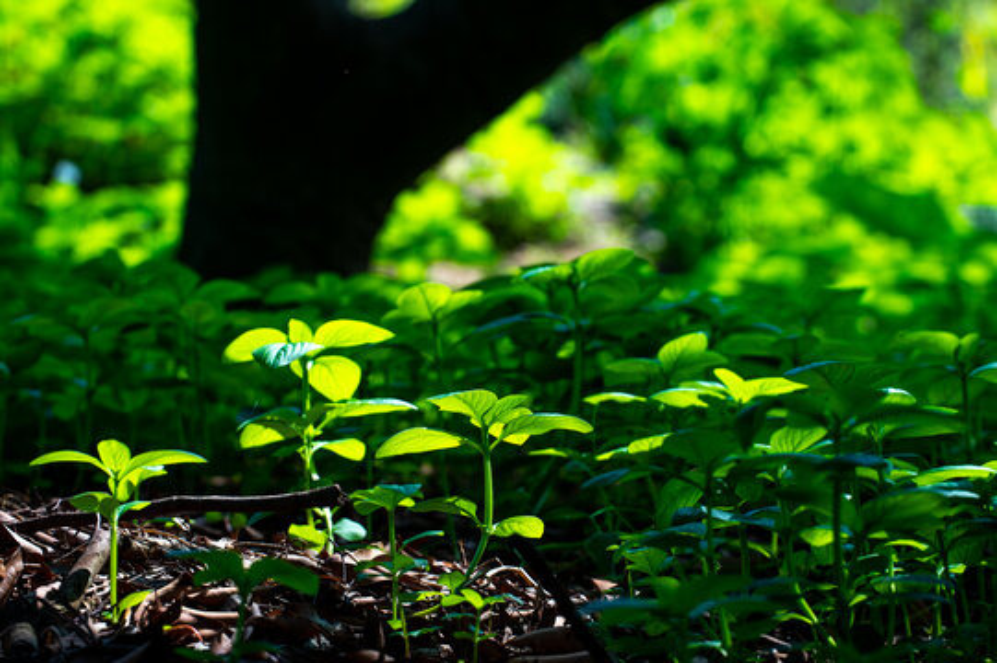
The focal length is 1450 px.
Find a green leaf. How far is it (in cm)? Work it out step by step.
Position in the image: (369, 407)
Edge pixels: (325, 407), (417, 407)
Size in the image = 417 − 325 = 92 px
True size ≈ 5.2 cm
Distance from the camera = focal length × true size / size in the image = 1450 × 5.2 / 92 = 82.0 cm
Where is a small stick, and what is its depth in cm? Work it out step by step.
Position in the image: (199, 509)
Edge pixels: (8, 527), (347, 498)
Size in the image = √((347 − 8)² + (527 − 498)²) = 340 px
True size ≈ 19.5 cm
Distance from the camera = focal length × true size / size in the image = 1450 × 19.5 / 340 = 83.2 cm
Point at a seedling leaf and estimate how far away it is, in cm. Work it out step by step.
Position in the image: (544, 424)
Edge pixels: (504, 430), (590, 424)
Size in the image = √((590 − 504)² + (430 − 424)²) = 86 px
True size ≈ 4.7 cm
Distance from the camera = focal length × true size / size in the image = 1450 × 4.7 / 86 = 79.2 cm
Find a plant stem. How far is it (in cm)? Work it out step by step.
Position in the image: (487, 509)
Edge pixels: (465, 582), (487, 431)
Size in the image = √((487 − 465)² + (582 − 431)²) = 153 px
True size ≈ 8.3 cm
Distance from the camera = focal length × true size / size in the image = 1450 × 8.3 / 153 = 78.7 cm
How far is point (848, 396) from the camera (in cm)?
74.5
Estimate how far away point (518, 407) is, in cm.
80.6
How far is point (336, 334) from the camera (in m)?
0.850
